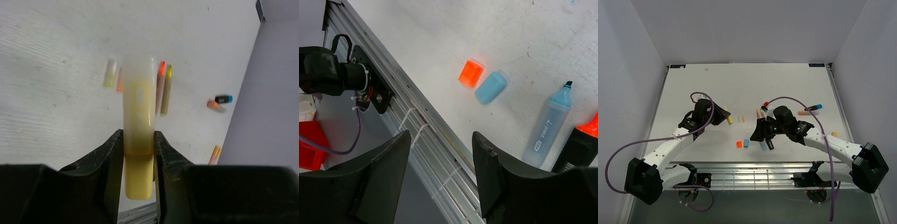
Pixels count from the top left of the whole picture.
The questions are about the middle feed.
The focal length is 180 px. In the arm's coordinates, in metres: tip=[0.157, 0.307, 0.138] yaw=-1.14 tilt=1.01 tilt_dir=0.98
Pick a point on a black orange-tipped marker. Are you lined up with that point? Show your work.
Black orange-tipped marker: pixel (580, 144)
Spot straight below the gripper: (503, 122)
Offset right in the image: about 0.087 m
Offset up in the image: about -0.014 m
Image right, in the arm's axes = (cos(yaw), sin(yaw)) = (cos(-1.14), sin(-1.14)) = (0.418, -0.909)
Image up, in the arm's axes = (-sin(yaw), cos(yaw)) = (0.909, 0.418)
Move = offset right * image right + offset up * image up = 0.087 * (0.418, -0.909) + (-0.014) * (0.909, 0.418) = (0.024, -0.085) m
New position = tip + move = (0.157, 0.307) + (0.024, -0.085) = (0.181, 0.222) m
Distance to move = sqrt(0.024^2 + (-0.085)^2) = 0.088 m
Lined up (within 0.02 m)? 0.088 >= 0.02, so no
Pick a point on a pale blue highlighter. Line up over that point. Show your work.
Pale blue highlighter: pixel (546, 131)
Spot straight below the gripper: (503, 122)
Offset right in the image: about 0.056 m
Offset up in the image: about -0.004 m
Image right, in the arm's axes = (cos(yaw), sin(yaw)) = (cos(-1.14), sin(-1.14)) = (0.418, -0.909)
Image up, in the arm's axes = (-sin(yaw), cos(yaw)) = (0.909, 0.418)
Move = offset right * image right + offset up * image up = 0.056 * (0.418, -0.909) + (-0.004) * (0.909, 0.418) = (0.020, -0.053) m
New position = tip + move = (0.157, 0.307) + (0.020, -0.053) = (0.177, 0.254) m
Distance to move = sqrt(0.020^2 + (-0.053)^2) = 0.057 m
Already lined up (within 0.02 m)? 0.057 >= 0.02, so no
